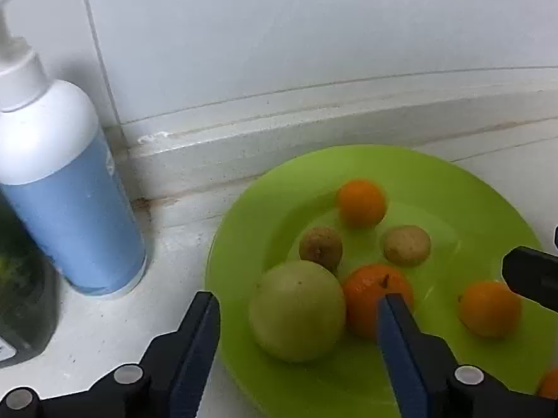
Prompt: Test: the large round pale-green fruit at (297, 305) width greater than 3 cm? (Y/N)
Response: Y

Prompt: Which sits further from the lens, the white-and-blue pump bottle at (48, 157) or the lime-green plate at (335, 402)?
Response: The lime-green plate

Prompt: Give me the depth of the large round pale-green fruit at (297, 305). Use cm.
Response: 17 cm

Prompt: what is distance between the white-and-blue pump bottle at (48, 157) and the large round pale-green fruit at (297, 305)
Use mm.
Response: 126 mm

